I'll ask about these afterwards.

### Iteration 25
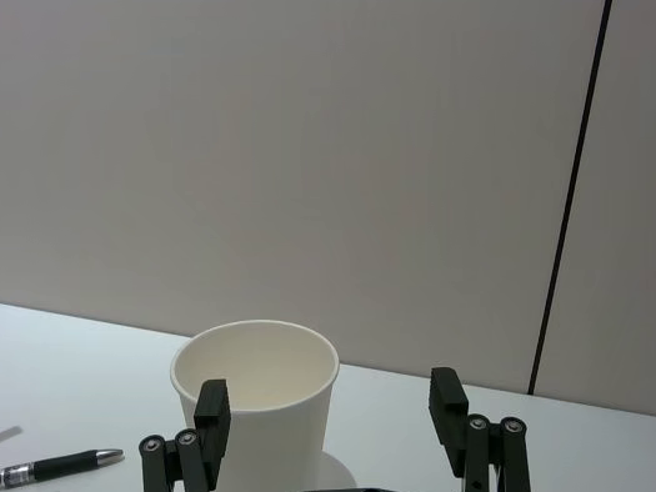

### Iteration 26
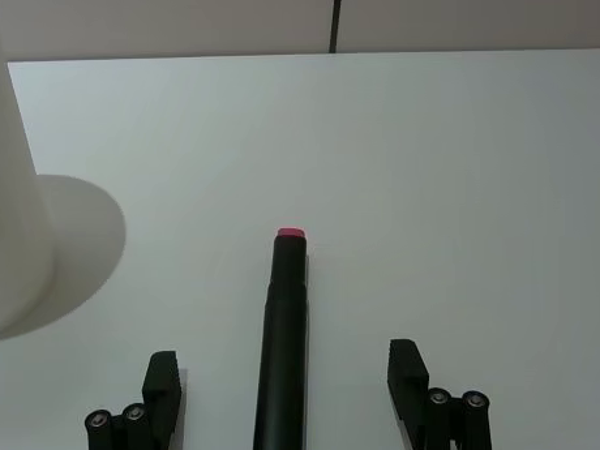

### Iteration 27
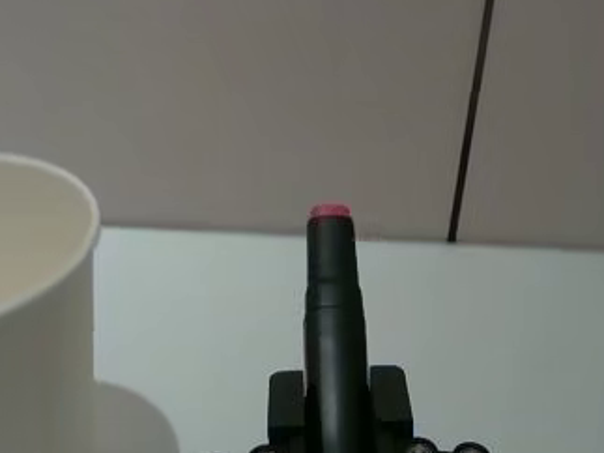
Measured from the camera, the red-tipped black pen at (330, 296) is 17 cm away.
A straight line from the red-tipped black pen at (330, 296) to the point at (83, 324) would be 7 cm long.
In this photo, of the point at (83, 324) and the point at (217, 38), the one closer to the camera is the point at (83, 324).
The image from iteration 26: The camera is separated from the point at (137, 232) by 23 cm.
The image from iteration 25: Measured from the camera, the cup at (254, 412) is 23 cm away.
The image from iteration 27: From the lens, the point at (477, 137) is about 36 cm away.
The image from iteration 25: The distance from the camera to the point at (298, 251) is 43 cm.
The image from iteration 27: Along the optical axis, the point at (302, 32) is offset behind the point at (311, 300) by 16 cm.
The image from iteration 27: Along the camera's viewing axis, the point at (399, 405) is 16 cm out.
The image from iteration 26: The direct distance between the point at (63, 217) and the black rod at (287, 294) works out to 12 cm.
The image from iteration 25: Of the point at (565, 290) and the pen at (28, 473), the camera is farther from the point at (565, 290).
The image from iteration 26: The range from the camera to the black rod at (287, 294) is 19 cm.
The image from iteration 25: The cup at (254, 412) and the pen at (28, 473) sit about 20 cm from each other.
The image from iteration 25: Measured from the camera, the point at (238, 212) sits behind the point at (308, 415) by 19 cm.
